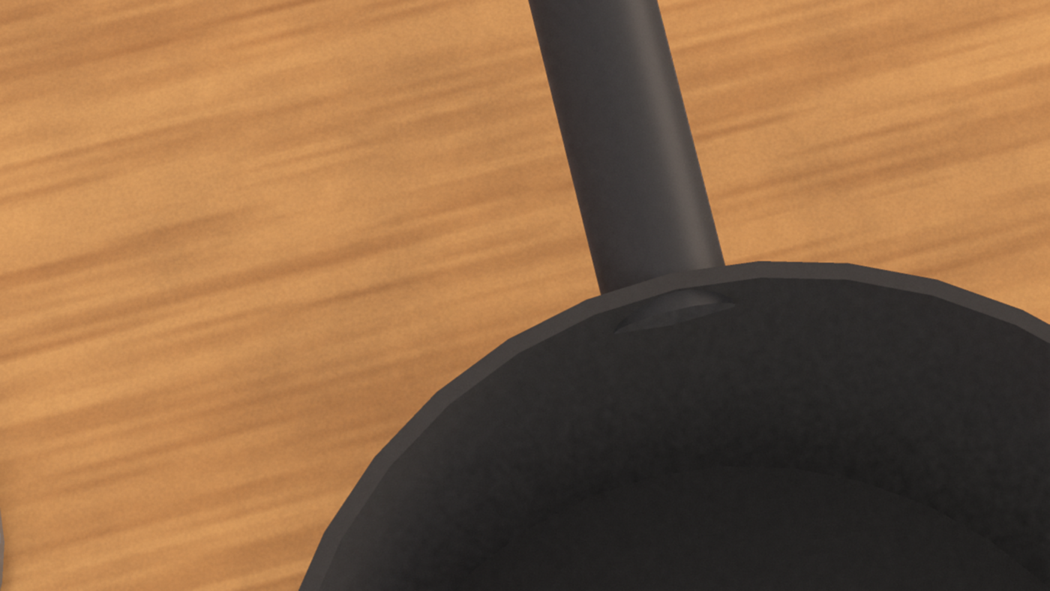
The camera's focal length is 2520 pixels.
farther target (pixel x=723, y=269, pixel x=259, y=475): pixel x=259, y=475
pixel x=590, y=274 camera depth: 52.1 centimetres
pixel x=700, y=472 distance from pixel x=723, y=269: 9.1 centimetres
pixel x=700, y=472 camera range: 50.1 centimetres
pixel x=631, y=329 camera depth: 42.6 centimetres
